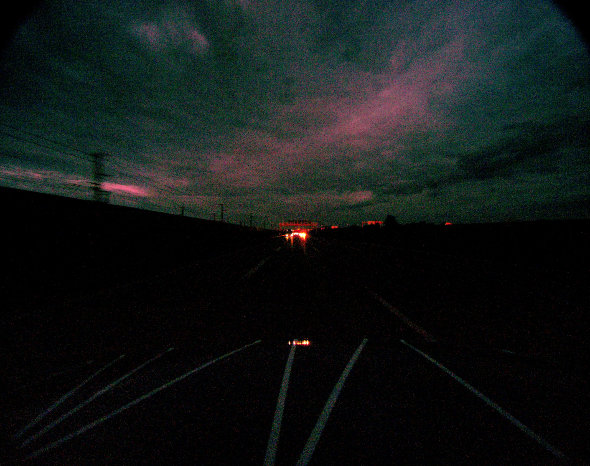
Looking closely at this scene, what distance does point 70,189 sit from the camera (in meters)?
31.6

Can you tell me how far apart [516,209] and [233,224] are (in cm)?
6772

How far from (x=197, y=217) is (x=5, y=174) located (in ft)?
79.9

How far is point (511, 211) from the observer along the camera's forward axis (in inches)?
1363

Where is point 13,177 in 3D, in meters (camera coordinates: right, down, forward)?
(-35.20, -7.21, 25.82)

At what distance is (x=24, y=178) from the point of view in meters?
26.9

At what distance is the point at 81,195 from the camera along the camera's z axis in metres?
31.6

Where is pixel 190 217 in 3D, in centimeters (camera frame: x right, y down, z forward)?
(-2126, -365, 4172)

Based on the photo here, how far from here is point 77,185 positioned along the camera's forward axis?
29011 mm

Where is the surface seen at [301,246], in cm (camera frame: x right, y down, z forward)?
(59, 138, 2474)

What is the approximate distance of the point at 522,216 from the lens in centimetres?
3395

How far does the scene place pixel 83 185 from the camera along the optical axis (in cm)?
3145

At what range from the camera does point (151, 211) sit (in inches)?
1193

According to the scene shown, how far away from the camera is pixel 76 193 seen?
31499 millimetres
